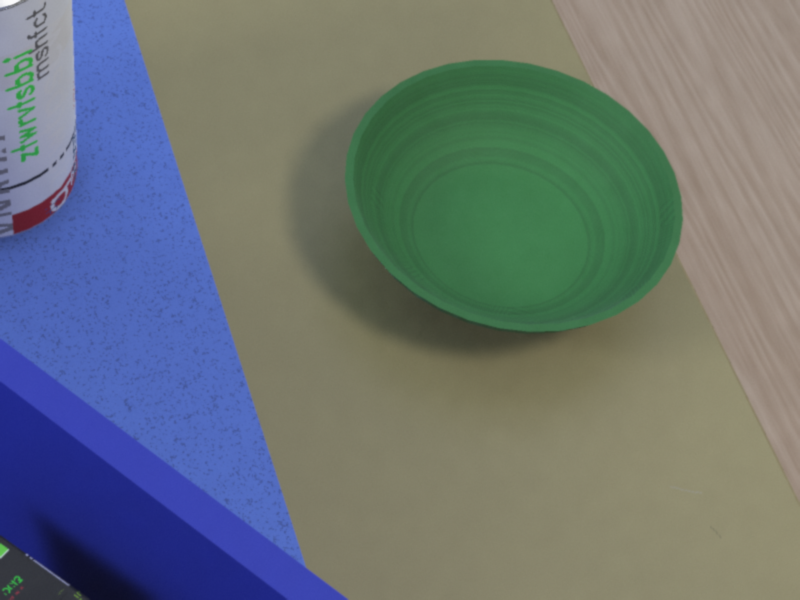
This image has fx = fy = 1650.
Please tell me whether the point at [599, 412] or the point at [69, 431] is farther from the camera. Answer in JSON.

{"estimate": "point at [599, 412]"}

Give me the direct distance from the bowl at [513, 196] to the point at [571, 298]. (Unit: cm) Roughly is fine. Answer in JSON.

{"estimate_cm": 5}

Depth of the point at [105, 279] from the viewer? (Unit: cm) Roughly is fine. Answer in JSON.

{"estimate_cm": 59}

